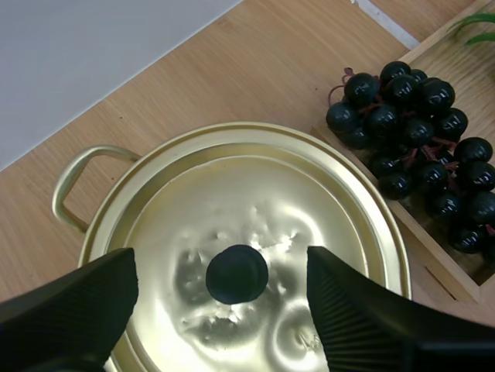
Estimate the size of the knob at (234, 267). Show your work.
Physical size ~ 2.4 cm
Opposite edges: (231, 246), (241, 302)
Apparent size = sqrt((241 - 231)**2 + (302 - 246)**2) = 57 px
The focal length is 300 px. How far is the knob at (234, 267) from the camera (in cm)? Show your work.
Depth = focal length * physical size / apparent size = 300 * 2.4 / 57 = 12.6 cm
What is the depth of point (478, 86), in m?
0.240
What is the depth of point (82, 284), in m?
0.080
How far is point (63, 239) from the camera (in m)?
0.241
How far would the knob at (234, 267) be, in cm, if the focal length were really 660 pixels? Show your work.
Depth = focal length * physical size / apparent size = 660 * 2.4 / 57 = 27.8 cm
